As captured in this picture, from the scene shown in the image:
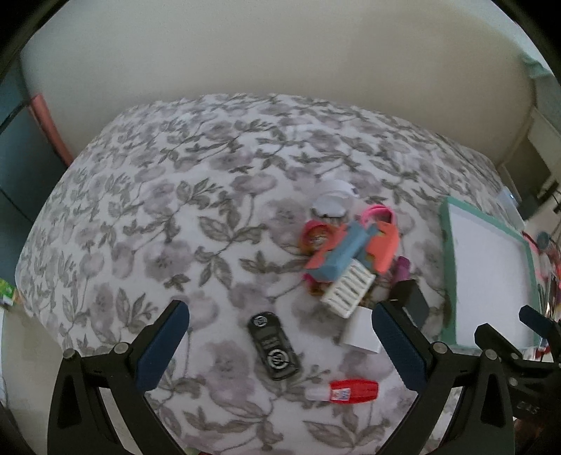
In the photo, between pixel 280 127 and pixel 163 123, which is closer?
pixel 280 127

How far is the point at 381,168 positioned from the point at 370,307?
0.24m

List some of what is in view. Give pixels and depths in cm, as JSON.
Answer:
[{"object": "grey flowered cover", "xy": [168, 217], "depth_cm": 28.9}]

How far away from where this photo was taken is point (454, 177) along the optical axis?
328 millimetres

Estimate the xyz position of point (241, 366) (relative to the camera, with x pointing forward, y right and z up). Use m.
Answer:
(0.197, -0.040, -0.133)

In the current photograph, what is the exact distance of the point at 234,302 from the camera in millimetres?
232

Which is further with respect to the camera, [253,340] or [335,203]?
[335,203]

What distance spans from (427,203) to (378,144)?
0.508 ft

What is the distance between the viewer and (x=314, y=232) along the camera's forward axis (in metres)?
0.24

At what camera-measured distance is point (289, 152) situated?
349 millimetres

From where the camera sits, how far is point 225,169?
0.33 m

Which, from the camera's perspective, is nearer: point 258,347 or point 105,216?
point 258,347

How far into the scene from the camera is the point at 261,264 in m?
0.26

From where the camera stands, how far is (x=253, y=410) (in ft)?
0.57

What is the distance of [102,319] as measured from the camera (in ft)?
0.69

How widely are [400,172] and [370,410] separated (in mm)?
371

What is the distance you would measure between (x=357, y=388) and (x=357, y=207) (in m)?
0.24

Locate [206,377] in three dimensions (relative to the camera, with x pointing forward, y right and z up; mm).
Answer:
(189, -79, -148)
